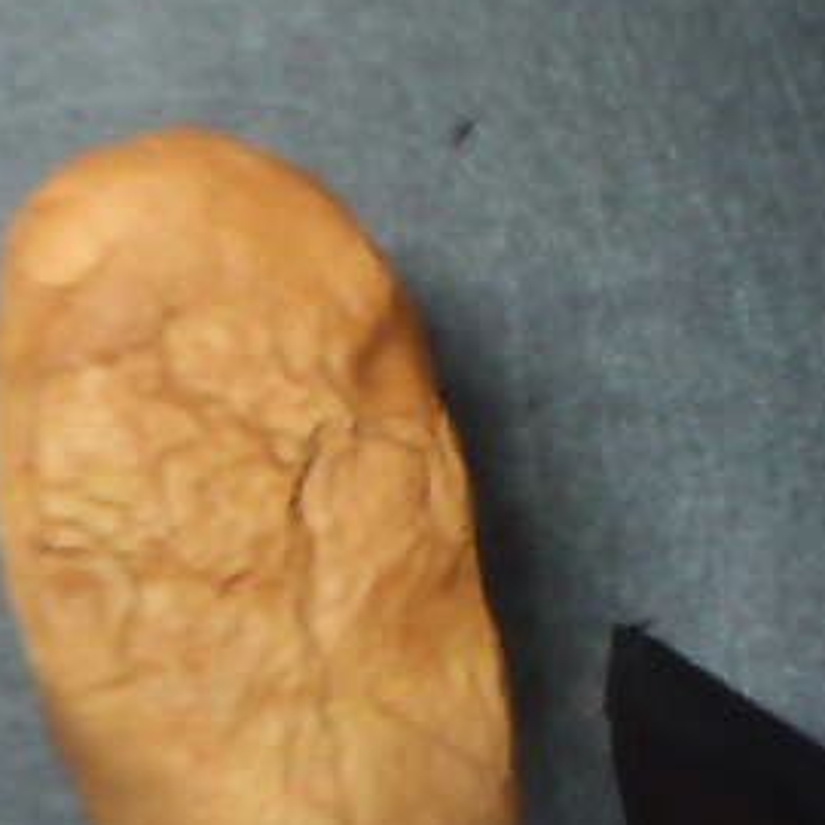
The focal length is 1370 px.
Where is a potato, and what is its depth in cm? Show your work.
Position in the image: (249, 566)
Edge pixels: (17, 611), (471, 513)
Apparent size = √((471 − 17)² + (611 − 513)²) = 464 px
True size ≈ 4.8 cm
Distance from the camera = focal length × true size ÷ apparent size = 1370 × 4.8 ÷ 464 = 14.2 cm
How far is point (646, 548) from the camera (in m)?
0.18
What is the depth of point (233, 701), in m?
0.13
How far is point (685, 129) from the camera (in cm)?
19.3
